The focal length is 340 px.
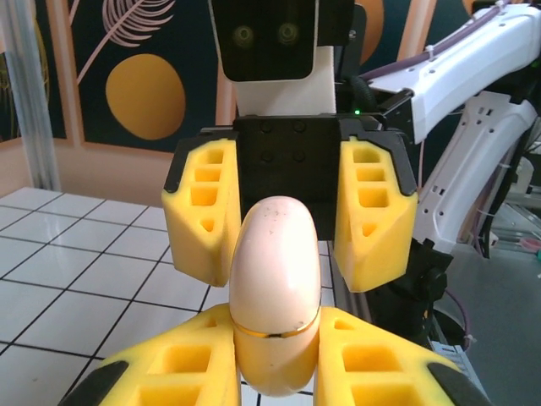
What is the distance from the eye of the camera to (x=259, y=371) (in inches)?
2.96

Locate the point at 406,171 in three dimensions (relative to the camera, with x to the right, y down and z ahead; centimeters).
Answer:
(5.2, -1.3, 12.6)

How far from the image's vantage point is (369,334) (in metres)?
0.073

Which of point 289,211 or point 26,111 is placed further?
point 26,111

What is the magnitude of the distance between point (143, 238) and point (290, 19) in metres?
0.570

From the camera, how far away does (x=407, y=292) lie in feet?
1.421

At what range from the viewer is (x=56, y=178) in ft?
2.648

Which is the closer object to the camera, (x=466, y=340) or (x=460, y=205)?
(x=460, y=205)

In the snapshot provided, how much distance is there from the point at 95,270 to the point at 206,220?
1.633 ft

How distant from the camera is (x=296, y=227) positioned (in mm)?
81

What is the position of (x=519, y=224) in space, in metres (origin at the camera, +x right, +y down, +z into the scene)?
(0.679, 0.053, 0.896)

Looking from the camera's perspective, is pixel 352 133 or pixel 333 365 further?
pixel 352 133

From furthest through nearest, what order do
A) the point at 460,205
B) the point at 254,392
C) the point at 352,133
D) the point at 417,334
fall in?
the point at 417,334 > the point at 460,205 > the point at 254,392 > the point at 352,133

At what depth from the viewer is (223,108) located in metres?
0.715

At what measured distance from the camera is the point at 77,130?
76.4 cm

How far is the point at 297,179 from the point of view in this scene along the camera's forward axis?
6.90 inches

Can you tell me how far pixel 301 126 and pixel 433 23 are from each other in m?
0.622

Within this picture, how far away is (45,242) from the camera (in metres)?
0.581

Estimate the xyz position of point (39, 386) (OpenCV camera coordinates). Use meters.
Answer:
(-0.243, 0.192, 0.351)

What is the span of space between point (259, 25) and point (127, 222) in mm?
618

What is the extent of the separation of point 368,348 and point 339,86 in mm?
211

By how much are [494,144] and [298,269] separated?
40.6cm

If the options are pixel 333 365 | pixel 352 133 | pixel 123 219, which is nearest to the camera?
pixel 333 365
